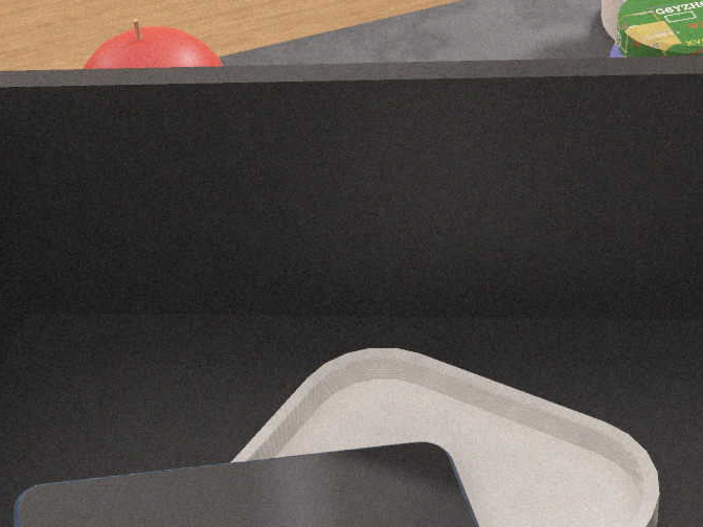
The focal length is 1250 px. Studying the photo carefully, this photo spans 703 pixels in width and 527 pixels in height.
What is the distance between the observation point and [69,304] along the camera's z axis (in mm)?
553

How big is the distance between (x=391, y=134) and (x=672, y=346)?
0.469 ft

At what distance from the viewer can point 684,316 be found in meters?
0.51

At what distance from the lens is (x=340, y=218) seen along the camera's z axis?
50.1cm

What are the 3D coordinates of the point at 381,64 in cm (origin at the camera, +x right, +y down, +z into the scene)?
(1.1, -7.4, 46.6)

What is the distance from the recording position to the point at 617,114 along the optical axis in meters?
0.45

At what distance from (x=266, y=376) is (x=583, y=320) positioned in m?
0.13

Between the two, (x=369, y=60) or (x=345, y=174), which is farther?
(x=369, y=60)

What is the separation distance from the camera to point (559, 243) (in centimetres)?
49.5

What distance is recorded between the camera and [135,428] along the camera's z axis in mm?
497

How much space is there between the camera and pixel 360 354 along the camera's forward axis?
49.3 centimetres

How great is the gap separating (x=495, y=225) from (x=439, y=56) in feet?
0.76

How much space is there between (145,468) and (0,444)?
0.209ft

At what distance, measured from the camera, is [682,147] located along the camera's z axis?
45.9cm

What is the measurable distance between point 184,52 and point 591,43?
9.25 inches

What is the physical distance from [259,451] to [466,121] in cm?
14.4

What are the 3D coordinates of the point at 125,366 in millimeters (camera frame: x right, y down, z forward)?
(-95, 43, 526)

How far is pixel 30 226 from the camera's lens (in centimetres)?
52.6

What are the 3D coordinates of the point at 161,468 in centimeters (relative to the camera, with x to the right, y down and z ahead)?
(-7.3, 7.9, 47.9)
